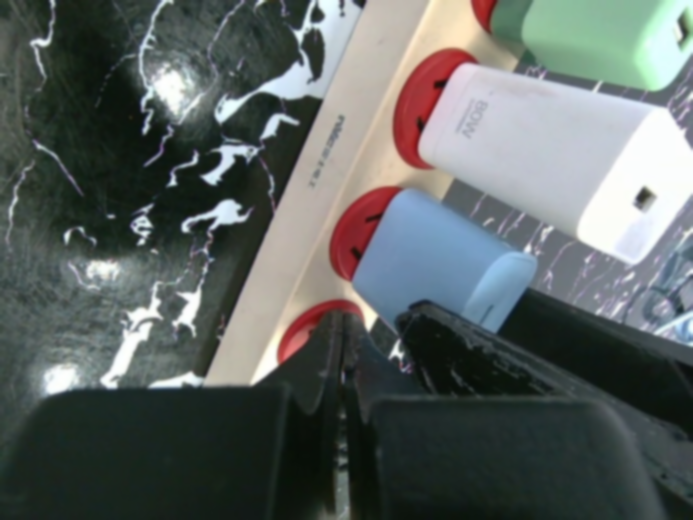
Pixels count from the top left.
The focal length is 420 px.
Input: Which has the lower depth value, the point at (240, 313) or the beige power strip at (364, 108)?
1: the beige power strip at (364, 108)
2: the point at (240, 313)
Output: 1
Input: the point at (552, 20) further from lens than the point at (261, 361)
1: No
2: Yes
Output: 1
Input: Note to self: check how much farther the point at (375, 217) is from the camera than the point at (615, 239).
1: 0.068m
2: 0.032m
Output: 2
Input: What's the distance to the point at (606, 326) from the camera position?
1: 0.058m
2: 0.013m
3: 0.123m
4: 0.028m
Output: 3
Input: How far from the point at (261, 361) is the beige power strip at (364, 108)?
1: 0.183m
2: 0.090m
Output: 2
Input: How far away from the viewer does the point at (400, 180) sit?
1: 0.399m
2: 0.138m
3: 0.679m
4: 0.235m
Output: 2
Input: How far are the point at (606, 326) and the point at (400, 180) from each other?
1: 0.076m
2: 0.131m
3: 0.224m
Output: 1
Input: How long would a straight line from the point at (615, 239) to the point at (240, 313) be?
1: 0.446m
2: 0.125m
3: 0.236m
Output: 2
